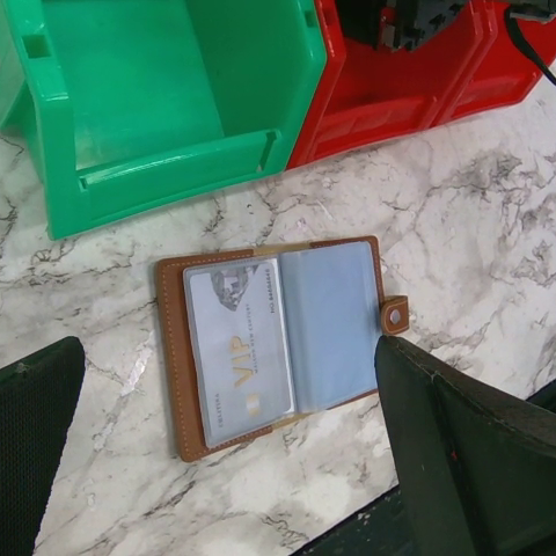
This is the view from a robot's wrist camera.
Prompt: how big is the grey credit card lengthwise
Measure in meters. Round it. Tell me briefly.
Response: Roughly 0.09 meters at its longest.

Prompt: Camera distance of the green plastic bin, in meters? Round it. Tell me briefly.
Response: 0.25 meters, roughly.

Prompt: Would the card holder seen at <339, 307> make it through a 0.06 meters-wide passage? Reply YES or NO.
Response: NO

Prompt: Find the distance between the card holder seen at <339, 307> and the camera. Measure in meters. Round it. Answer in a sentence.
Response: That's 0.30 meters.

